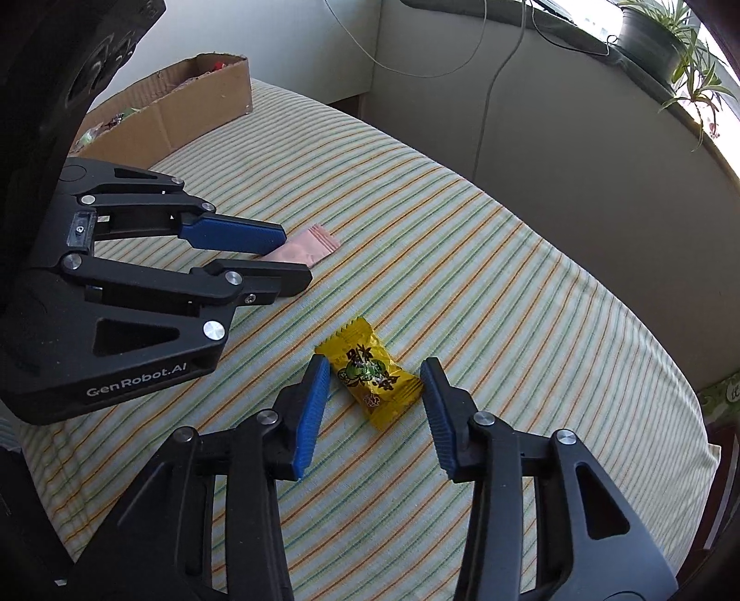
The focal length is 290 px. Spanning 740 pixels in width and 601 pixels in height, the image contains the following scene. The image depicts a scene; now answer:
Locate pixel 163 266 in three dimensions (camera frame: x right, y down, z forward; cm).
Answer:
(-12.7, -1.6, 14.1)

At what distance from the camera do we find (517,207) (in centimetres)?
49.9

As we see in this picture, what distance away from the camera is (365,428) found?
113 mm

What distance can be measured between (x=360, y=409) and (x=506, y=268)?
119 millimetres

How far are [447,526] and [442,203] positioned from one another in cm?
19.0

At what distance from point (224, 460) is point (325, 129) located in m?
0.246

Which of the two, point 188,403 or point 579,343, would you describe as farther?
point 579,343

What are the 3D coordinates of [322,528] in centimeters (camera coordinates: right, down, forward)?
(-2.0, 10.0, 8.8)

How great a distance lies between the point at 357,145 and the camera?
209 millimetres

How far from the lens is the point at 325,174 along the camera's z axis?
0.617 feet

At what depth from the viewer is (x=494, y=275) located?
0.158 meters

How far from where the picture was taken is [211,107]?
196 mm

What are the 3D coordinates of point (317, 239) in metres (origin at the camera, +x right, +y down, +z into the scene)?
(-0.030, -0.029, 0.156)

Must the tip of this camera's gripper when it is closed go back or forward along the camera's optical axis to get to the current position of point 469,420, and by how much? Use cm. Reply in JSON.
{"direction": "back", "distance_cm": 5.3}

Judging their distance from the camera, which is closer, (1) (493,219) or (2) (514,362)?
(2) (514,362)

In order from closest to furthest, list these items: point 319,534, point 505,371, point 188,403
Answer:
point 319,534 → point 188,403 → point 505,371

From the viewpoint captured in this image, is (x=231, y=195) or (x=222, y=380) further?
(x=231, y=195)

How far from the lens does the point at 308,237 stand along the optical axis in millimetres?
155

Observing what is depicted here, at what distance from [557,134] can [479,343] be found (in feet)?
1.455

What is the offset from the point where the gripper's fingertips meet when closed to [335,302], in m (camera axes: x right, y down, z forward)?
(-0.019, -0.031, 0.012)

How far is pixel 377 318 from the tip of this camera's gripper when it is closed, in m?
0.026

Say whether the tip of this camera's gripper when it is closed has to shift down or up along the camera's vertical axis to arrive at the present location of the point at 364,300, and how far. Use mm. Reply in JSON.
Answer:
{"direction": "up", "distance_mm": 32}

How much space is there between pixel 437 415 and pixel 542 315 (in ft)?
0.339

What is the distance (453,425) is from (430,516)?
0.202 ft

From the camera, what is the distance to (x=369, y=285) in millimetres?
148

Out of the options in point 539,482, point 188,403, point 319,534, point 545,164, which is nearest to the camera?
point 539,482

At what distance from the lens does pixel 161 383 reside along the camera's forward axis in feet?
0.201
